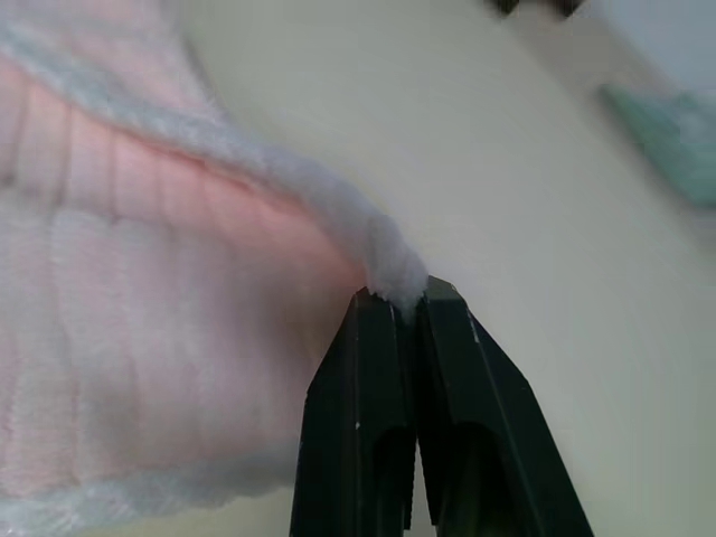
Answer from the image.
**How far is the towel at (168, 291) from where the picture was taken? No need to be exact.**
10 cm

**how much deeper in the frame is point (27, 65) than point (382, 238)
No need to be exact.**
5 cm

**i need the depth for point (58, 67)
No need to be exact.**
14 cm

